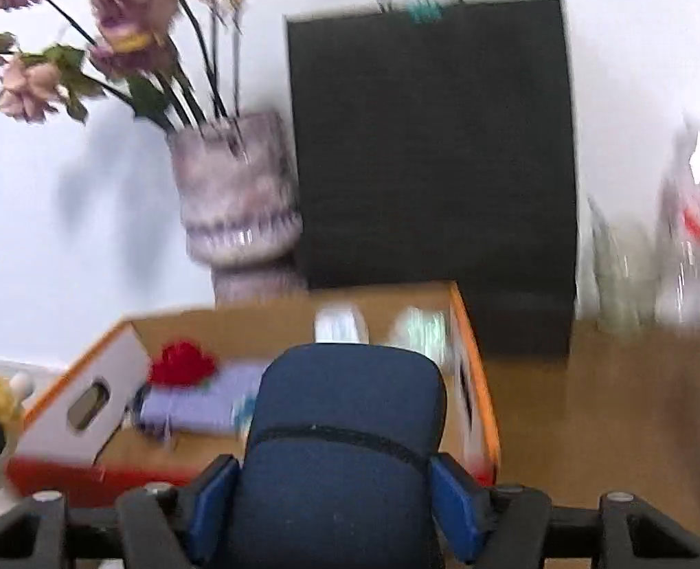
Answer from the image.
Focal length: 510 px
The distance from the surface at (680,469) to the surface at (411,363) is 27.9 centimetres.
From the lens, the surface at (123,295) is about 75.4 centimetres away.
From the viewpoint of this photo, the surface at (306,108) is 44.5 centimetres away.
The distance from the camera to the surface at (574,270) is 40.7 centimetres.
